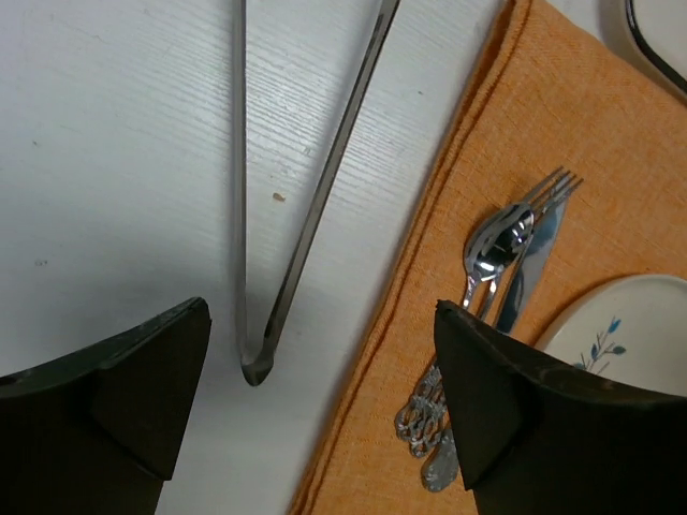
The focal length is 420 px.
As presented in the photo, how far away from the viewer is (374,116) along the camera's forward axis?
23.3 centimetres

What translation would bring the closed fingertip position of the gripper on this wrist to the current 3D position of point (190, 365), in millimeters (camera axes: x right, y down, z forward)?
(-41, 16, -16)

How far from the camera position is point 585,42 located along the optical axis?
24.3 centimetres

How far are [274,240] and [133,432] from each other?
0.14 metres

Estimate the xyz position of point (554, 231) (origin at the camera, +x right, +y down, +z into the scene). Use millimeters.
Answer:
(142, -20, 272)

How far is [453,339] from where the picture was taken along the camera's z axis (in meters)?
0.12

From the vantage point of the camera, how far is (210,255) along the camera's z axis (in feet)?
0.72

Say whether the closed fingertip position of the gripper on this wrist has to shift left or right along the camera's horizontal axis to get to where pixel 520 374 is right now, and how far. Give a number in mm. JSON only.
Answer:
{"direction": "right", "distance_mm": 41}

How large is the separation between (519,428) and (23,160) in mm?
223

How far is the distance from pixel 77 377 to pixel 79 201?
149mm

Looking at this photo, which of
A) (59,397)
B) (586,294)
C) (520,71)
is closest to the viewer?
(59,397)

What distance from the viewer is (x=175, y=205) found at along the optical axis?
0.694 feet

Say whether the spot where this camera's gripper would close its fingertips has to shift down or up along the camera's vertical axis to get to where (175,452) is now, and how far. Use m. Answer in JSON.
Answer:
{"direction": "down", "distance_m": 0.037}

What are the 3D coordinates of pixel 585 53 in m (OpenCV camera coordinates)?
(0.146, -0.122, 0.244)

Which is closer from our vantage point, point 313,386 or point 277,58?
point 277,58

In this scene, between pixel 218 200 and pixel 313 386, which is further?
pixel 313 386

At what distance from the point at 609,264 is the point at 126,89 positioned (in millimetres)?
318

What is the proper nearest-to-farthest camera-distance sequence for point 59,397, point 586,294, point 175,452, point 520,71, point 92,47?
point 59,397 → point 175,452 → point 92,47 → point 520,71 → point 586,294

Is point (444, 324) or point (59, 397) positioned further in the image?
point (444, 324)

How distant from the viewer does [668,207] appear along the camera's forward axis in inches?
11.72

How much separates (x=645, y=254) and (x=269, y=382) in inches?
11.01

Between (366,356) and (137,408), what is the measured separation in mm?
159

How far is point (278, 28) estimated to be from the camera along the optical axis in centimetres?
21.0

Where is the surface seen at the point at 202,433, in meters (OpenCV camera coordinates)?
(-0.075, 0.098, 0.238)

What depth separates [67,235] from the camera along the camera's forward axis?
7.88 inches

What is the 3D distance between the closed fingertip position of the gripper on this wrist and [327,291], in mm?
93

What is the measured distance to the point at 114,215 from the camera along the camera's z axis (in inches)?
8.05
